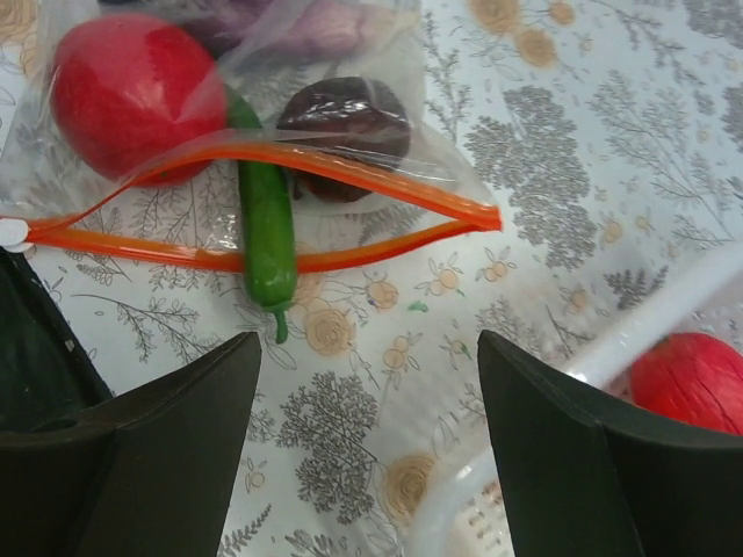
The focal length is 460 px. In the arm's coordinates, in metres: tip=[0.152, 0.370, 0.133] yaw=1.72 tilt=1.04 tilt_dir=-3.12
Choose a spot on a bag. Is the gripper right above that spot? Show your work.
Bag: at (329, 110)
Spot straight below the gripper: (326, 347)
Error right in the picture ≈ -0.008 m
Error up in the picture ≈ 0.110 m
Picture right, in the arm's axes = (cos(yaw), sin(yaw)) = (cos(1.72), sin(1.72)) = (-0.149, 0.989)
Picture up, in the arm's axes = (-sin(yaw), cos(yaw)) = (-0.989, -0.149)
Move = error right × picture right + error up × picture up = -0.008 × (-0.149, 0.989) + 0.110 × (-0.989, -0.149) = (-0.108, -0.024) m
New position = tip + move = (0.152, 0.370) + (-0.108, -0.024) = (0.044, 0.346) m
Distance to move = √((-0.108)² + (-0.024)²) = 0.111 m
Lined up (within 0.02 m)? 0.111 ≥ 0.02, so no
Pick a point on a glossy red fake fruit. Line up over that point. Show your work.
Glossy red fake fruit: at (137, 89)
Spot straight below the gripper: (326, 347)
Error right in the picture ≈ -0.089 m
Error up in the picture ≈ 0.105 m
Picture right, in the arm's axes = (cos(yaw), sin(yaw)) = (cos(1.72), sin(1.72)) = (-0.149, 0.989)
Picture up, in the arm's axes = (-sin(yaw), cos(yaw)) = (-0.989, -0.149)
Move = error right × picture right + error up × picture up = -0.089 × (-0.149, 0.989) + 0.105 × (-0.989, -0.149) = (-0.091, -0.104) m
New position = tip + move = (0.152, 0.370) + (-0.091, -0.104) = (0.061, 0.266) m
Distance to move = √((-0.091)² + (-0.104)²) = 0.138 m
Lined up to begin with (within 0.02 m)? 0.138 ≥ 0.02, so no
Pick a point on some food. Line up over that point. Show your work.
Food: at (356, 107)
Spot straight below the gripper: (326, 347)
Error right in the picture ≈ 0.006 m
Error up in the picture ≈ 0.113 m
Picture right, in the arm's axes = (cos(yaw), sin(yaw)) = (cos(1.72), sin(1.72)) = (-0.149, 0.989)
Picture up, in the arm's axes = (-sin(yaw), cos(yaw)) = (-0.989, -0.149)
Move = error right × picture right + error up × picture up = 0.006 × (-0.149, 0.989) + 0.113 × (-0.989, -0.149) = (-0.113, -0.011) m
New position = tip + move = (0.152, 0.370) + (-0.113, -0.011) = (0.039, 0.359) m
Distance to move = √((-0.113)² + (-0.011)²) = 0.114 m
Lined up to begin with (within 0.02 m)? 0.114 ≥ 0.02, so no
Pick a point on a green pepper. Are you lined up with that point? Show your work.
Green pepper: at (269, 277)
Spot straight below the gripper: (326, 347)
Error right in the picture ≈ -0.032 m
Error up in the picture ≈ 0.033 m
Picture right, in the arm's axes = (cos(yaw), sin(yaw)) = (cos(1.72), sin(1.72)) = (-0.149, 0.989)
Picture up, in the arm's axes = (-sin(yaw), cos(yaw)) = (-0.989, -0.149)
Move = error right × picture right + error up × picture up = -0.032 × (-0.149, 0.989) + 0.033 × (-0.989, -0.149) = (-0.028, -0.037) m
New position = tip + move = (0.152, 0.370) + (-0.028, -0.037) = (0.124, 0.333) m
Distance to move = √((-0.028)² + (-0.037)²) = 0.046 m
Lined up (within 0.02 m)? 0.046 ≥ 0.02, so no
